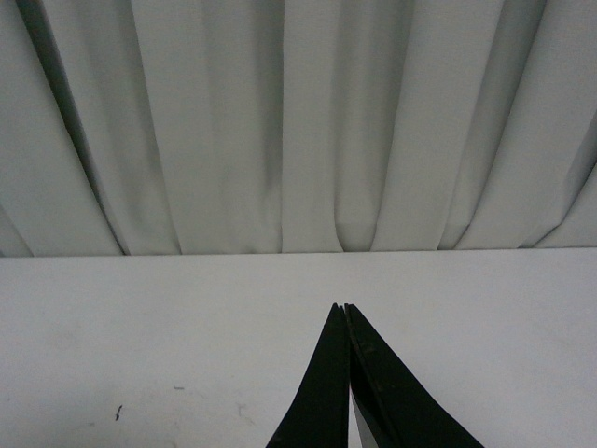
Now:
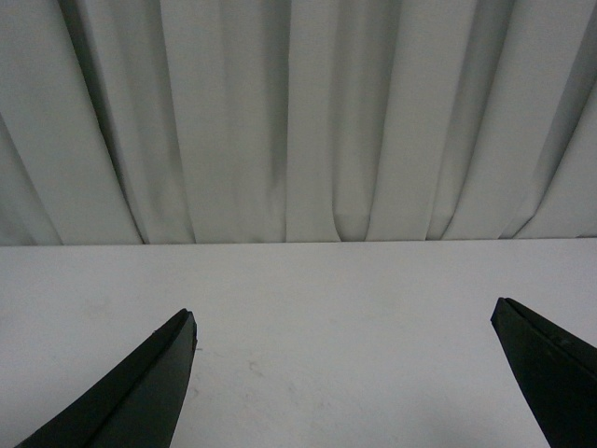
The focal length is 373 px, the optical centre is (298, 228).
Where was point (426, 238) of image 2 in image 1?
[438, 248]
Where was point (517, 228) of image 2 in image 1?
[540, 236]
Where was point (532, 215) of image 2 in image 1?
[558, 222]
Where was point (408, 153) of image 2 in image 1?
[422, 155]
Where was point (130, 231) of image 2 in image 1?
[107, 240]
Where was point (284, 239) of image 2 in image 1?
[280, 249]
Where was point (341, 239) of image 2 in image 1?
[344, 249]
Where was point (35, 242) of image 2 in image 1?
[2, 253]
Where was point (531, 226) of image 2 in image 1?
[556, 234]
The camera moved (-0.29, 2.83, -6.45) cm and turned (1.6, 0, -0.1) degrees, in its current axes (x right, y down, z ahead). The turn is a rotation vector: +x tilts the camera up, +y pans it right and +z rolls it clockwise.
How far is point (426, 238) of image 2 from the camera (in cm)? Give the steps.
Same point in image 1: (438, 248)
Lens distortion: small
Without the rotation = (438, 248) rotated by (-1.6, 0, 0.1) degrees = (438, 259)
Disparity in y = 259 - 238 = 21 px
Pixels from centre = 259 - 228 = 31 px
Depth = (focal length * move down - pixels from centre * move ahead) / disparity = (373 * 2.83 - 31 * (-6.45)) / 21 = (1055.59 - (-199.95)) / 21 = 1255.54 / 21 = 59.8 cm
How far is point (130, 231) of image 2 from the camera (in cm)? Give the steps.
Same point in image 1: (107, 240)
Lens distortion: small
Without the rotation = (107, 240) rotated by (-1.6, 0, 0.1) degrees = (107, 250)
Disparity in x = 107 - 130 = -23 px
Pixels from centre = 107 - 298 = -191 px
Depth = (focal length * move right - pixels from centre * move ahead) / disparity = (373 * (-0.29) - (-191) * (-6.45)) / (-23) = (-108.17 - 1231.95) / (-23) = -1340.12 / (-23) = 58.3 cm
